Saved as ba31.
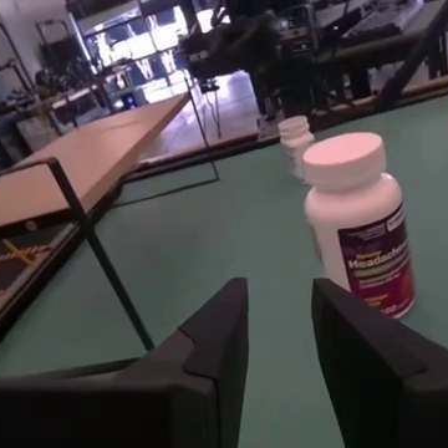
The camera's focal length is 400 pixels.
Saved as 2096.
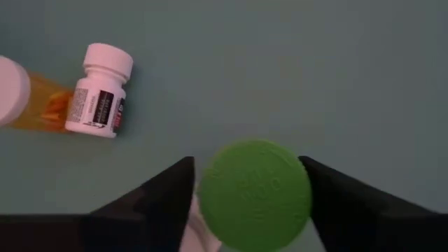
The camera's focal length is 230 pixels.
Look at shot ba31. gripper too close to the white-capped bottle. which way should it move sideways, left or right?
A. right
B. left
B. left

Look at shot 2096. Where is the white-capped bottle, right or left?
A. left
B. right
A. left

